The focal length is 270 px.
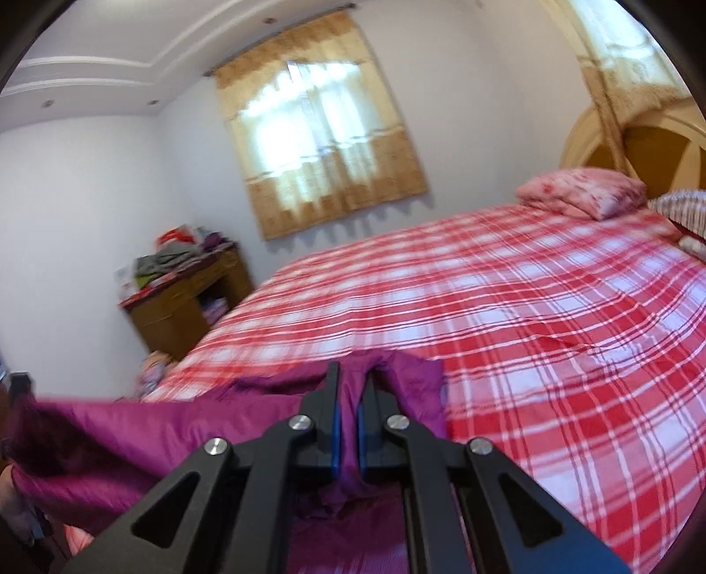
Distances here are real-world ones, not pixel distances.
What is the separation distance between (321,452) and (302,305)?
781 mm

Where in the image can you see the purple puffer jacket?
(185, 424)

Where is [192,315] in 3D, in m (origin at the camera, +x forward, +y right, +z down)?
(1.845, -1.133, 0.093)

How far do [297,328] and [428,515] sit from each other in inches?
26.21

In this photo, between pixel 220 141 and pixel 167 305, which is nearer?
pixel 167 305

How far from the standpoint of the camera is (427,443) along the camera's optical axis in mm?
68

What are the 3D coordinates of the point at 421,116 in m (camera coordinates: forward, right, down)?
(1.709, 0.623, -1.462)

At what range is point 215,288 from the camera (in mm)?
2343

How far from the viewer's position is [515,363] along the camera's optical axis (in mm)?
331

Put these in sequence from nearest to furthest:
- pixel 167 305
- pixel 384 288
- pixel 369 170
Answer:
pixel 384 288
pixel 167 305
pixel 369 170

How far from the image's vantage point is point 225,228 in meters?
2.528

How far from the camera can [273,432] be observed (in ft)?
0.242

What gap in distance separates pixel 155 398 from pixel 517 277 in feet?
3.117

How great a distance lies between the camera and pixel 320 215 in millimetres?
2231

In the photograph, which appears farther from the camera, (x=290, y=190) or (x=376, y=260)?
(x=290, y=190)

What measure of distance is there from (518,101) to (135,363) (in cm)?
379.3

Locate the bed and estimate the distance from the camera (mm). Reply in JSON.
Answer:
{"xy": [552, 318], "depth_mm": 367}

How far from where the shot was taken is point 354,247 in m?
1.382

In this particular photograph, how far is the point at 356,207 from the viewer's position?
2.120 metres
